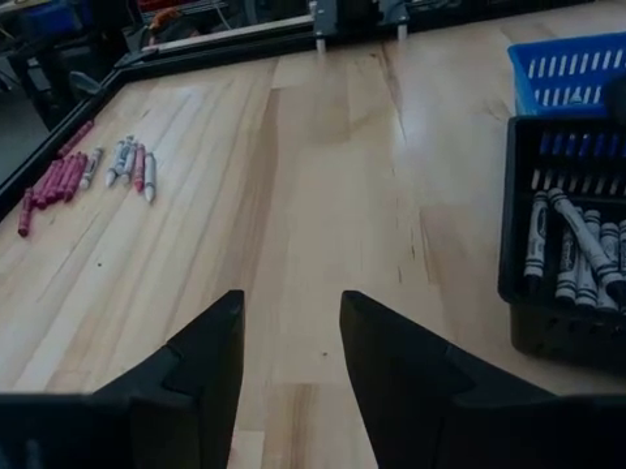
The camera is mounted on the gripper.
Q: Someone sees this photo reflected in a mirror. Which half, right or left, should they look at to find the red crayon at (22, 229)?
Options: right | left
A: right
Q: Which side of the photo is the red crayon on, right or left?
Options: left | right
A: left
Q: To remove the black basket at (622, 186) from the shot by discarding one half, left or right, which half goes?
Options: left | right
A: right
